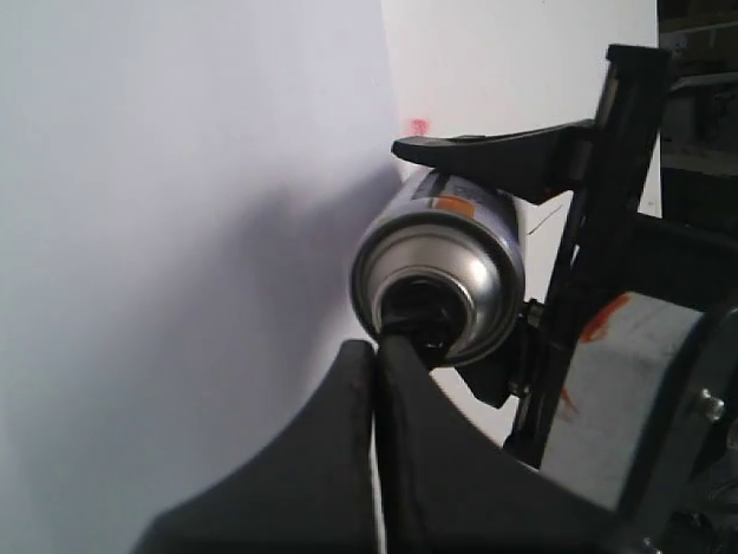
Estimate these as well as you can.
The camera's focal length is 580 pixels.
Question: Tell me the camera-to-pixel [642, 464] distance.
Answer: 6.0in or so.

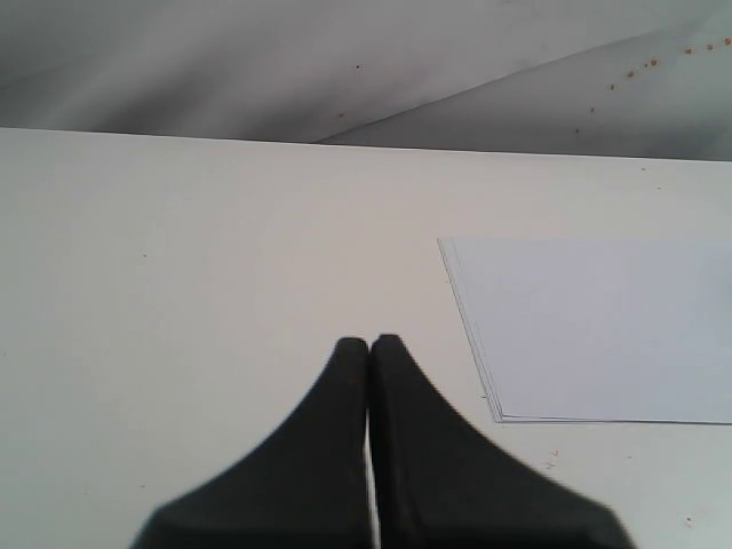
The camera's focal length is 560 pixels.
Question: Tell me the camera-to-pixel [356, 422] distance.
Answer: 3.2in or so.

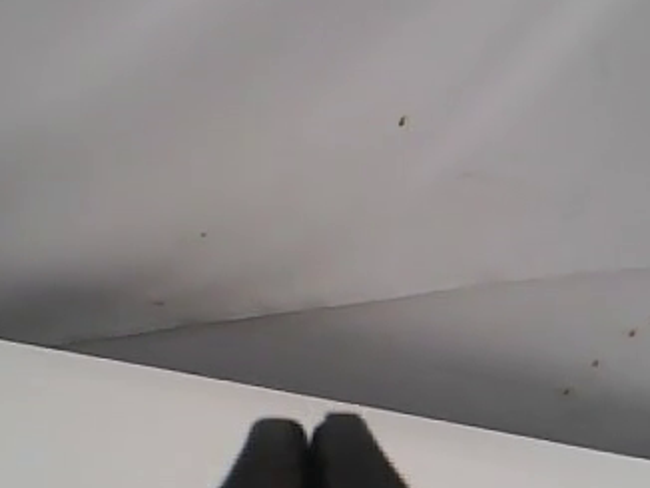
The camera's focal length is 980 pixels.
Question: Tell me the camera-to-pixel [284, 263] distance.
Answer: 29.3in or so.

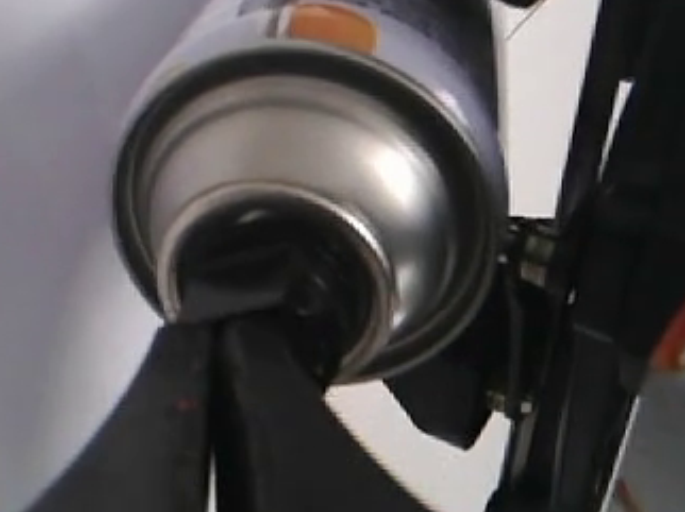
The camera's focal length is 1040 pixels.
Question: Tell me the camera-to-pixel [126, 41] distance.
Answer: 10.1in or so.

